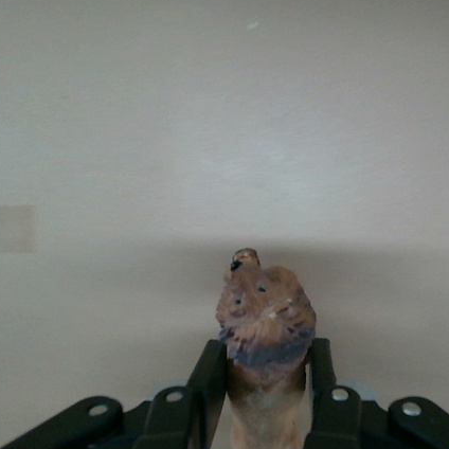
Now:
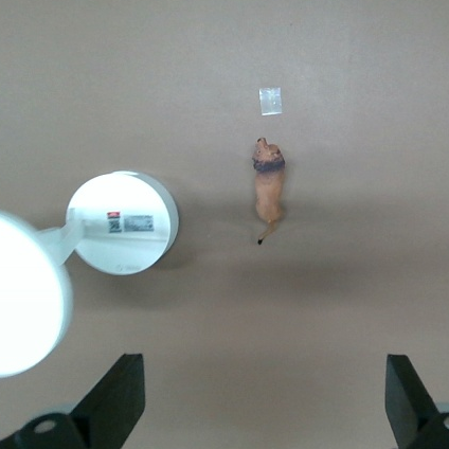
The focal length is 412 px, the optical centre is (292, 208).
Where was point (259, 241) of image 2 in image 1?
out of view
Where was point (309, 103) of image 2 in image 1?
[90, 241]
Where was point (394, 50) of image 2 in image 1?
[251, 155]
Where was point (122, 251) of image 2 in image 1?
out of view
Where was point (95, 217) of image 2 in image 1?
out of view
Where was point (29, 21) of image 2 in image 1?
out of view
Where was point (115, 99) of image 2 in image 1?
out of view
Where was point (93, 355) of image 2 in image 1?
out of view
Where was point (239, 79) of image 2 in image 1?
out of view
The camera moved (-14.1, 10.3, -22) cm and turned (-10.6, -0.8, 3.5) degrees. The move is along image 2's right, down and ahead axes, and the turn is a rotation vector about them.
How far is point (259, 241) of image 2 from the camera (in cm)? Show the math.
Same point in image 1: out of view, so can't triangulate
Depth ≈ 50.2 cm
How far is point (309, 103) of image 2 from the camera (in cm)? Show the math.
Same point in image 1: (90, 241)
Lens distortion: small
Corrected for the turn = (90, 241) rotated by (10.6, 0.8, -3.5) degrees = (97, 177)
Parallax in x = 97 - 309 = -212 px
Pixels from centre = 97 - 292 = -195 px
Depth = (focal length · move right - pixels from centre · move ahead) / parallax = (412 · (-14.1) - (-195) · (-22)) / (-212) = (-5809.2 - 4290) / (-212) = -10099.2 / (-212) = 47.6 cm
